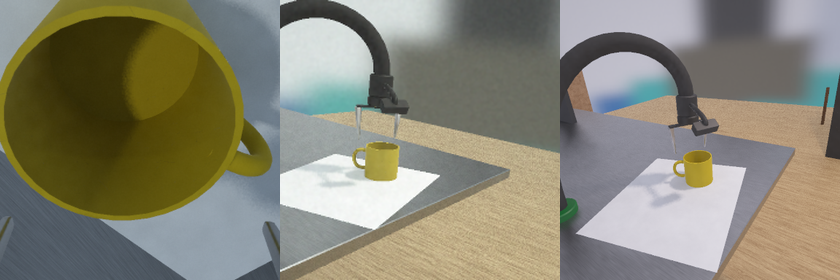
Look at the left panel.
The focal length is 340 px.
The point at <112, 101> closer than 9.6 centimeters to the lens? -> no
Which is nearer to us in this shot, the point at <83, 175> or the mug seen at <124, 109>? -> The point at <83, 175> is in front.
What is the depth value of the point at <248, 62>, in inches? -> Its depth is about 8.0 inches.
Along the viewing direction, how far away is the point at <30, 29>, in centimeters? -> The camera is 19.0 centimeters from the point at <30, 29>.
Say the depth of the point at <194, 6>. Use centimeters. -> Looks like 18.6 centimeters.
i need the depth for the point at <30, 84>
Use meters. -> The depth is 0.157 meters.
